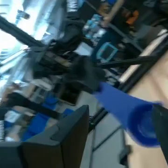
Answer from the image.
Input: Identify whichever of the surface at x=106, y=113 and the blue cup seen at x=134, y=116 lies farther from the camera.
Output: The more distant is the surface at x=106, y=113.
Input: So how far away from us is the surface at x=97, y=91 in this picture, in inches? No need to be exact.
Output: Approximately 10in.
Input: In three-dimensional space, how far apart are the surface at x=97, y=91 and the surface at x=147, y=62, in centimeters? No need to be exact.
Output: Straight line: 39cm.
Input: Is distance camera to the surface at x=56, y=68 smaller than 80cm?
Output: Yep.
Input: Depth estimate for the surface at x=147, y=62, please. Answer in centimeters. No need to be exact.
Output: About 55cm.
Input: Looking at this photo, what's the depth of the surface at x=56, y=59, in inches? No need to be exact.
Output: Looks like 12in.
